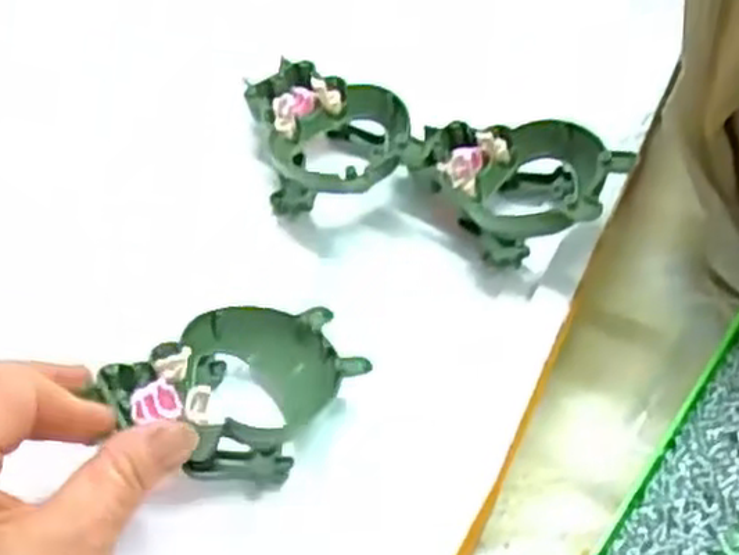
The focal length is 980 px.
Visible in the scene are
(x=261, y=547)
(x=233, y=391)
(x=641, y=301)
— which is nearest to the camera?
(x=261, y=547)

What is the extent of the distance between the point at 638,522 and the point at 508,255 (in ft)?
0.39

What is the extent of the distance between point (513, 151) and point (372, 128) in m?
0.07

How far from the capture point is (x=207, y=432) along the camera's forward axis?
0.34 m

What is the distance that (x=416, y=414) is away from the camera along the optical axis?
369mm

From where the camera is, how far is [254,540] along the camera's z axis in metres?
0.35

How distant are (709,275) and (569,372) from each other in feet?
0.25

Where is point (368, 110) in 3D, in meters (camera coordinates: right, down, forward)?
(-0.001, -0.075, 0.439)

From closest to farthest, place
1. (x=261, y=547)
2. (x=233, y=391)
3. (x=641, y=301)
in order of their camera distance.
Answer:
(x=261, y=547) < (x=233, y=391) < (x=641, y=301)

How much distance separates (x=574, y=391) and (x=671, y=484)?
68 mm

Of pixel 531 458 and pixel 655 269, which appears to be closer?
pixel 531 458

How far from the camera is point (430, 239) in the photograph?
0.42m

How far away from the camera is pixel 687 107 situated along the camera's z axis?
38.9 cm

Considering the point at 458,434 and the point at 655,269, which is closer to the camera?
the point at 458,434

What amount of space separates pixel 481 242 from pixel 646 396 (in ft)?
0.30

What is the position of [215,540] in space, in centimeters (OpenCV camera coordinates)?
(-5.4, 9.3, 34.8)

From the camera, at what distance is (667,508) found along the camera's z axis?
34.0 cm

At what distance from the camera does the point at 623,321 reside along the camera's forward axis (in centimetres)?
41.8

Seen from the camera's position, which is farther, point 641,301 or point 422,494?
point 641,301

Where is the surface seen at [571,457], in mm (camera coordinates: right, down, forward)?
(81, 71, 388)

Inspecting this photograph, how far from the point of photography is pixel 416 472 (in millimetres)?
353

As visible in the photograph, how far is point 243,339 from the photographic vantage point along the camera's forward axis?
1.220 feet

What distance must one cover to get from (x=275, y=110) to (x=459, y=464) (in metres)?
0.18
